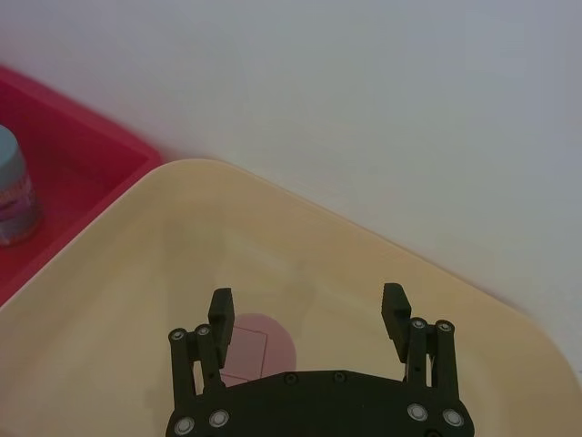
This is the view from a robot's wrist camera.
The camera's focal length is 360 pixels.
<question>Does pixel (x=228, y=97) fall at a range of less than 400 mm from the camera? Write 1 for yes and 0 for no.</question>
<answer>1</answer>
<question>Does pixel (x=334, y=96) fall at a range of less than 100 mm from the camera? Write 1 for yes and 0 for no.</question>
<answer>0</answer>
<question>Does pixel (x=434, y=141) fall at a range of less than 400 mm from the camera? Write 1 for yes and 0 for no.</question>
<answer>1</answer>
